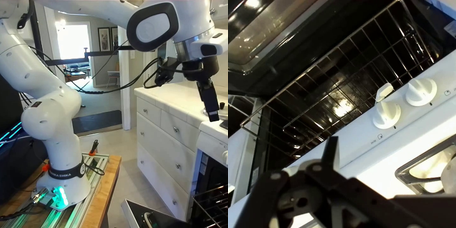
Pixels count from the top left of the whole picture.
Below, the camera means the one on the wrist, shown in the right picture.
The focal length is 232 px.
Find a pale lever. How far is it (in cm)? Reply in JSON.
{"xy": [384, 91], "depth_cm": 47.0}
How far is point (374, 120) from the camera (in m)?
0.453
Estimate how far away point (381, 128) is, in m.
0.447
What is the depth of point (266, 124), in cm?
90.1
